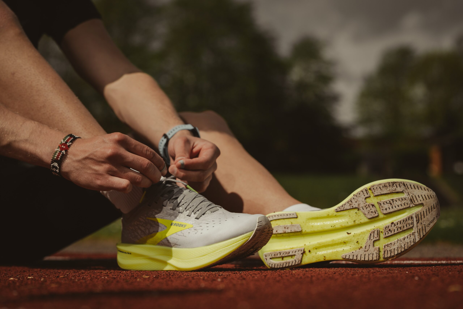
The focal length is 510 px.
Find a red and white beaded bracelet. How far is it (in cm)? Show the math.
Pixel: (61, 153)
Edges: (52, 173), (71, 134)
Apparent size = sqrt((71 - 52)^2 + (173 - 134)^2) = 43 px
Physical size ≈ 6.2 cm
Distance = focal length * physical size / apparent size = 510 * 6.2 / 43 = 73.5 cm
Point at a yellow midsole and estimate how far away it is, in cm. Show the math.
Pixel: (335, 230)
Edges: (259, 251), (421, 206)
Apparent size = sqrt((421 - 259)^2 + (251 - 206)^2) = 168 px
Physical size ≈ 25.8 cm
Distance = focal length * physical size / apparent size = 510 * 25.8 / 168 = 78.3 cm
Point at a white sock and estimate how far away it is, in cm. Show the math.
Pixel: (124, 199)
Edges: (100, 192), (140, 199)
Apparent size = sqrt((140 - 100)^2 + (199 - 192)^2) = 41 px
Physical size ≈ 6.4 cm
Distance = focal length * physical size / apparent size = 510 * 6.4 / 41 = 79.6 cm
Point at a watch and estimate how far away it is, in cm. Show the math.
Pixel: (170, 136)
Edges: (159, 153), (191, 124)
Apparent size = sqrt((191 - 159)^2 + (153 - 124)^2) = 43 px
Physical size ≈ 7.1 cm
Distance = focal length * physical size / apparent size = 510 * 7.1 / 43 = 84.2 cm
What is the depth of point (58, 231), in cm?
91.9
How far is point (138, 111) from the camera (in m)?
0.913
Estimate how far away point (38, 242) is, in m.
0.920
